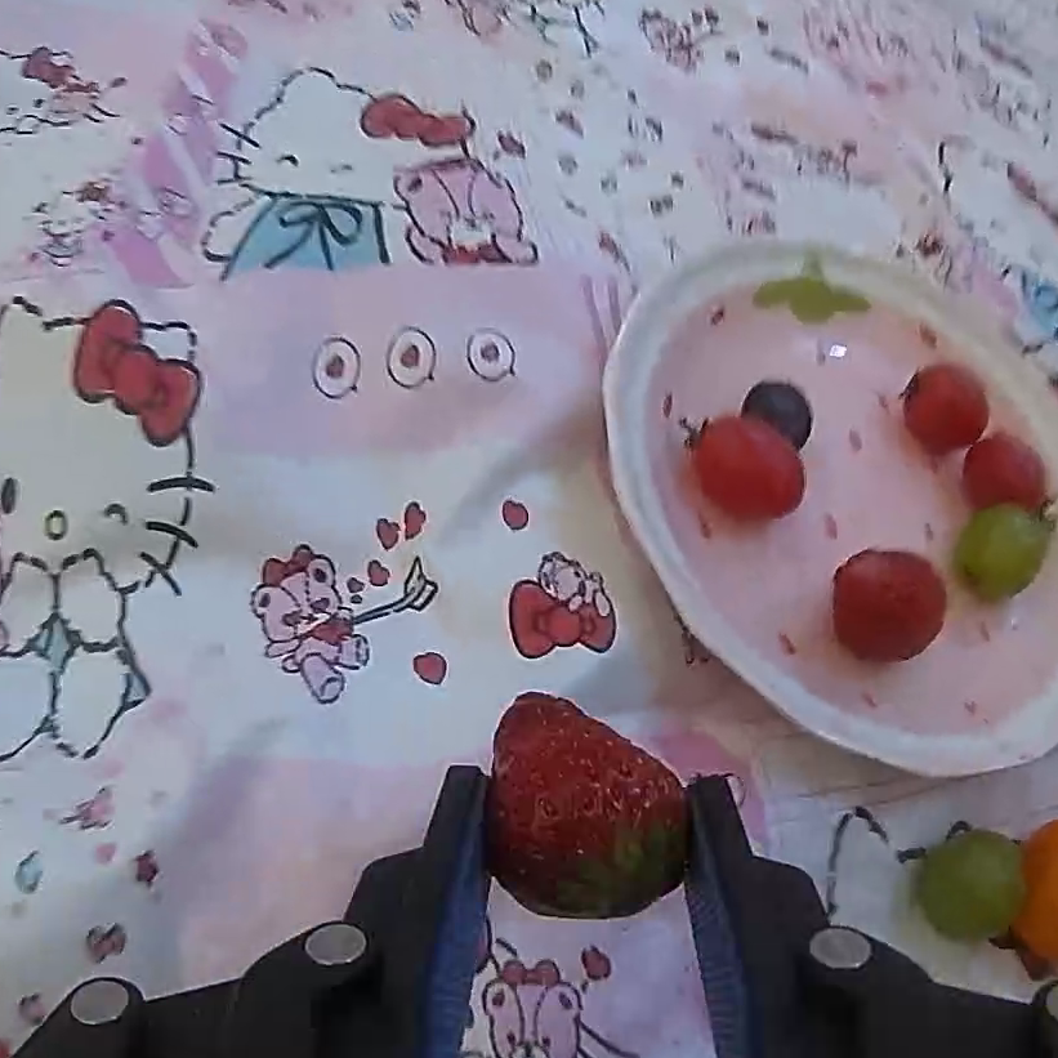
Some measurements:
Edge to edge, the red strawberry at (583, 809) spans 3 cm.
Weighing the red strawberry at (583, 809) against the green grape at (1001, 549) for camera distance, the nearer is the red strawberry.
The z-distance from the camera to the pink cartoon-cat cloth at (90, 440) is 18 cm.
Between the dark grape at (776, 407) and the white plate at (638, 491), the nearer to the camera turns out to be the white plate.
